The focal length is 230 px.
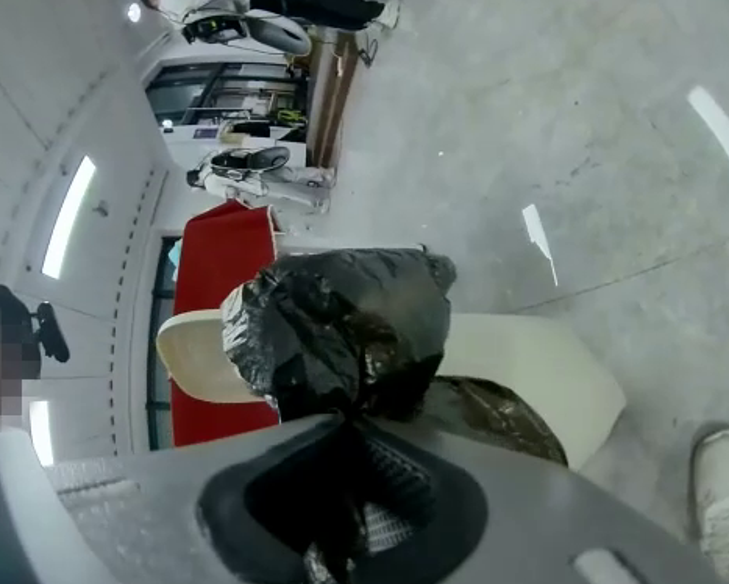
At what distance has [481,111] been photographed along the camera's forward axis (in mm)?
533

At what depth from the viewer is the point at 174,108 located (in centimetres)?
371.0

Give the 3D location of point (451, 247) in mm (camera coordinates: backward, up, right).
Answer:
(-704, 137, 268)

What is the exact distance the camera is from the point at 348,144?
196.6 cm

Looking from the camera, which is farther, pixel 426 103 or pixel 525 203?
pixel 426 103

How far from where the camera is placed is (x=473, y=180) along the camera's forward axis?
23.52 inches

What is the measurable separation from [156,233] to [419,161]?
394.2 centimetres

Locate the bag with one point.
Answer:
[342,320]

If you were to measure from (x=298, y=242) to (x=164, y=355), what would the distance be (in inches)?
20.99

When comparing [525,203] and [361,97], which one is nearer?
[525,203]

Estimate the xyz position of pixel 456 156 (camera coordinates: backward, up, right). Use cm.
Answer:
(-65.6, 41.4, 28.6)

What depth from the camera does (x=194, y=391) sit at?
27.6cm

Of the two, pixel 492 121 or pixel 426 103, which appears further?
pixel 426 103

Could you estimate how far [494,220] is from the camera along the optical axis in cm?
54.1

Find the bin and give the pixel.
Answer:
(536, 369)

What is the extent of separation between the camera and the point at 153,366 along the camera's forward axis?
2.60 metres

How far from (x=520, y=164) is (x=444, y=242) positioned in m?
0.33

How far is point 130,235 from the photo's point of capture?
8.178 ft

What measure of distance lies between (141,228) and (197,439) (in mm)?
3862
